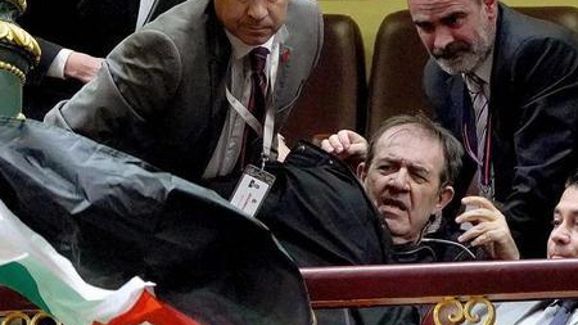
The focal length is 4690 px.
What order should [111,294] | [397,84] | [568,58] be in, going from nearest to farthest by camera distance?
[111,294], [568,58], [397,84]

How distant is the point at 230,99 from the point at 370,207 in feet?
1.03

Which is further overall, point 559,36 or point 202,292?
point 559,36

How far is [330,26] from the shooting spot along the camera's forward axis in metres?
12.1

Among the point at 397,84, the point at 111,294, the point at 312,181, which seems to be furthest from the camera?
the point at 397,84

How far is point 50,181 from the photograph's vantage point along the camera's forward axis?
709 cm

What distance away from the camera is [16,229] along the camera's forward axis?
7.04m

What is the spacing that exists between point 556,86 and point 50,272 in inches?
119

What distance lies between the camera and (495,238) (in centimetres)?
861

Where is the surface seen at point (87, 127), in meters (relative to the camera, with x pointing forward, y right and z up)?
(8.09, -0.35, 0.06)

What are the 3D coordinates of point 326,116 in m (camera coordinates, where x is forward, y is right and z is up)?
(11.84, 0.10, 0.12)

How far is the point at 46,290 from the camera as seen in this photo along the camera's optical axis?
277 inches

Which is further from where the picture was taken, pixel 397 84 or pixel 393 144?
pixel 397 84

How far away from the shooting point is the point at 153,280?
23.3ft

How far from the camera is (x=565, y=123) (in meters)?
9.84

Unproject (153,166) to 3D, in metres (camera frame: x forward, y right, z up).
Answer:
(7.82, -0.23, -0.01)

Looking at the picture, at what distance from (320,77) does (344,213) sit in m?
3.77

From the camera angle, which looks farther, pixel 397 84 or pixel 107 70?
pixel 397 84

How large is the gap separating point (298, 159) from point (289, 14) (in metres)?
0.56

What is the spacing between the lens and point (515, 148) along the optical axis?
9.77 meters

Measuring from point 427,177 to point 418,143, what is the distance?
0.40ft

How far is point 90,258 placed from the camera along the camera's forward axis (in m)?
7.09

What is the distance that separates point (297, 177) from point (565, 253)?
535 millimetres
